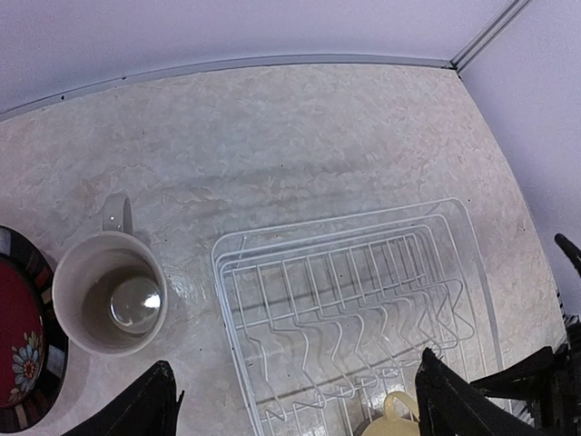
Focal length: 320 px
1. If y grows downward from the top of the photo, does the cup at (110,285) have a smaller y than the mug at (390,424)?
yes
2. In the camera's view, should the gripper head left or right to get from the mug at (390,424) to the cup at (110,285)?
left
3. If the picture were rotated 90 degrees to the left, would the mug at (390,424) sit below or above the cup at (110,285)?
above
